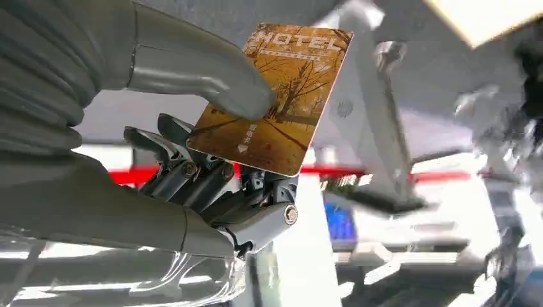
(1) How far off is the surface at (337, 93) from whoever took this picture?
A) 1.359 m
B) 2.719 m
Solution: A) 1.359 m
